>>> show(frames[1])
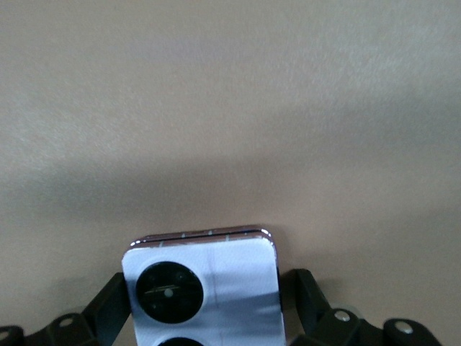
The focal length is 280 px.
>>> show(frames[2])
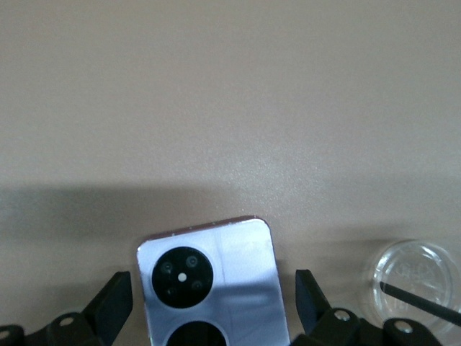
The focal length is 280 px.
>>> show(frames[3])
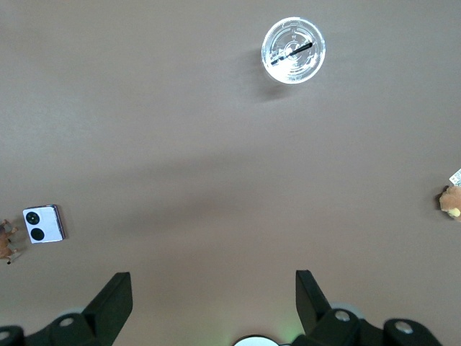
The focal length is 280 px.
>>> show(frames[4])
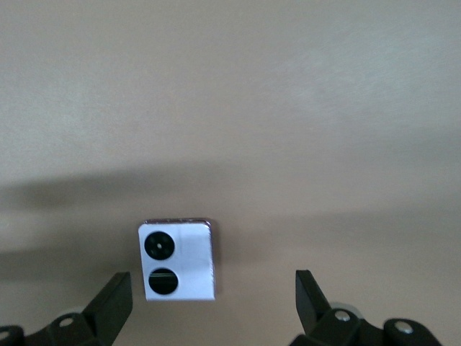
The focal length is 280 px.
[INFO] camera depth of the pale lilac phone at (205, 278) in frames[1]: 12.8 cm
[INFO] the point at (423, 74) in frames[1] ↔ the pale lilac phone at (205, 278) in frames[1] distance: 13.6 cm
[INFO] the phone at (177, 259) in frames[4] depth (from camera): 28.1 cm
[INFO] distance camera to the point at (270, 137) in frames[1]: 13.4 cm
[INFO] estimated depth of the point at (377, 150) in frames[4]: 26.7 cm
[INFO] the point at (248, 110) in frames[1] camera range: 13.2 cm
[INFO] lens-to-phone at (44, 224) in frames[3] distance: 63.3 cm
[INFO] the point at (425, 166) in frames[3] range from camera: 59.7 cm
